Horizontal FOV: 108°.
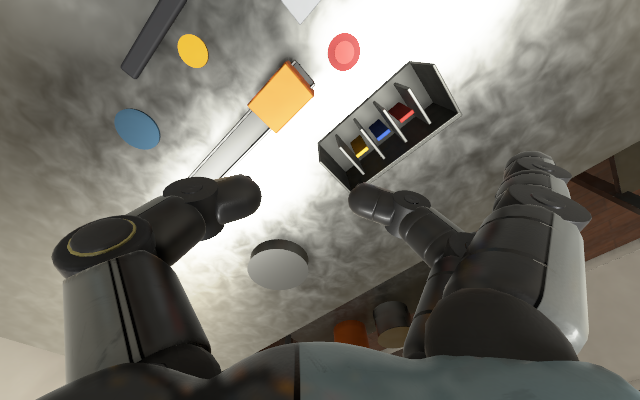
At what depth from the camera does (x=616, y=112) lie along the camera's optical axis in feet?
1.707

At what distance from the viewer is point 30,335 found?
0.895 m

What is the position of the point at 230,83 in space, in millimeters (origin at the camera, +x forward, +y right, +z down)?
(460, -176, -229)

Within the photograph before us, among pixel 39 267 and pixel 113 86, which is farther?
pixel 39 267

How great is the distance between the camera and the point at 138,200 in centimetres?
59.4

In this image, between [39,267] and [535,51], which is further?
[39,267]

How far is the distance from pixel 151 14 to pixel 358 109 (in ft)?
1.287

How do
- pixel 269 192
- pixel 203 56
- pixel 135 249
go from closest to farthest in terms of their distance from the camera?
1. pixel 135 249
2. pixel 203 56
3. pixel 269 192

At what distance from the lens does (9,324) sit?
853 millimetres

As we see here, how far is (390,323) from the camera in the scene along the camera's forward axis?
154.8 cm

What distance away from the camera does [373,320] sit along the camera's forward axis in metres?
1.831

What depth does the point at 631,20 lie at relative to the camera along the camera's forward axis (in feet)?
1.410

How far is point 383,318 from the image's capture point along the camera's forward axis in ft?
5.249

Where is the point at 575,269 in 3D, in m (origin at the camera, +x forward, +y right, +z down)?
(0.055, 0.060, 0.016)

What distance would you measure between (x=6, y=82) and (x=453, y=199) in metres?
0.997

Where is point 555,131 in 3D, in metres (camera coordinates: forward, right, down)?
(0.539, 0.541, -0.157)

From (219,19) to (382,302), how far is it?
1.793 meters

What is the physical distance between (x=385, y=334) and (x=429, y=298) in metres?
1.739

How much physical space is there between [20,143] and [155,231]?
2.374ft

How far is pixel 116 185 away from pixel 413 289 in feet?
5.591

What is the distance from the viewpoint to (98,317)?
0.205ft

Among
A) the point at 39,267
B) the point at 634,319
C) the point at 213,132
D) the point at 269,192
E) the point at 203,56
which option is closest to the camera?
the point at 203,56

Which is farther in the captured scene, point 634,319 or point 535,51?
point 634,319
